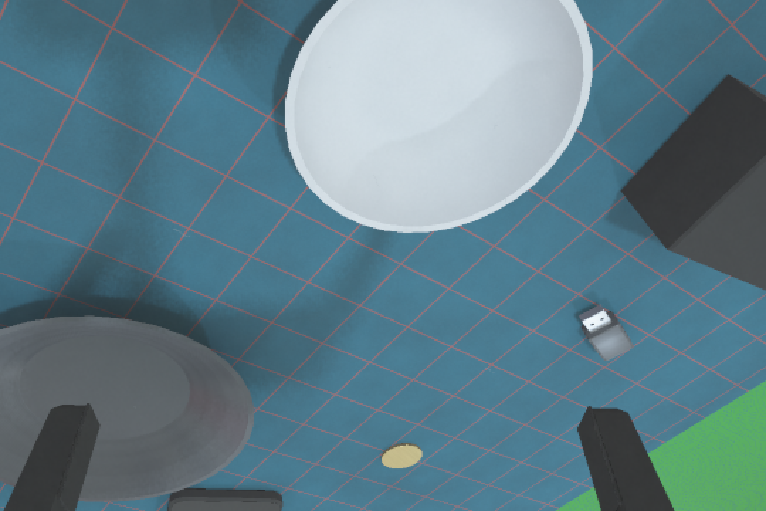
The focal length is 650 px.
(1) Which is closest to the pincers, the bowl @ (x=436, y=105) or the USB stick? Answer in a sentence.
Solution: I'd say the bowl.
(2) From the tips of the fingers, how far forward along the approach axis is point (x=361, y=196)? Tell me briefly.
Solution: 4.7 inches from the fingertips.
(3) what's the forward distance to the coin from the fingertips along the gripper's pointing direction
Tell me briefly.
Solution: 5.0 inches in the pointing direction.
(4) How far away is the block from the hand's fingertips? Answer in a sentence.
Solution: That's about 7.4 inches.
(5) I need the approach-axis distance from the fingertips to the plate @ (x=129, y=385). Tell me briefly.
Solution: Looks like 4.4 inches.
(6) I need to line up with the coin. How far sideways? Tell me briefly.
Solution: Around 1.8 inches right.
